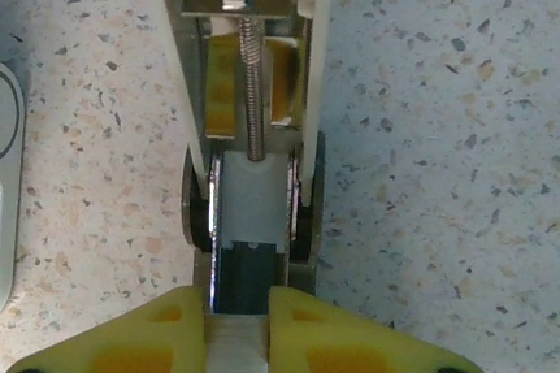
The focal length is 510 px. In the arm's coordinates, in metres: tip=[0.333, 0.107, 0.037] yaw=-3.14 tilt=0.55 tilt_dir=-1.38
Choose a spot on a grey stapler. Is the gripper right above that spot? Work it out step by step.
Grey stapler: at (248, 109)
Where the gripper would land: (238, 316)
Error right in the image ≈ 0.004 m
Error up in the image ≈ 0.037 m
Image right, in the arm's axes = (cos(yaw), sin(yaw)) = (cos(-3.14), sin(-3.14)) = (-1.000, -0.002)
Image up, in the arm's axes = (-sin(yaw), cos(yaw)) = (0.002, -1.000)
Move = error right × image right + error up × image up = 0.004 × (-1.000, -0.002) + 0.037 × (0.002, -1.000) = (-0.004, -0.037) m
New position = tip + move = (0.333, 0.107) + (-0.004, -0.037) = (0.329, 0.070) m
Distance to move = √((-0.004)² + (-0.037)²) = 0.037 m
Lined up (within 0.02 m)? 0.037 ≥ 0.02, so no
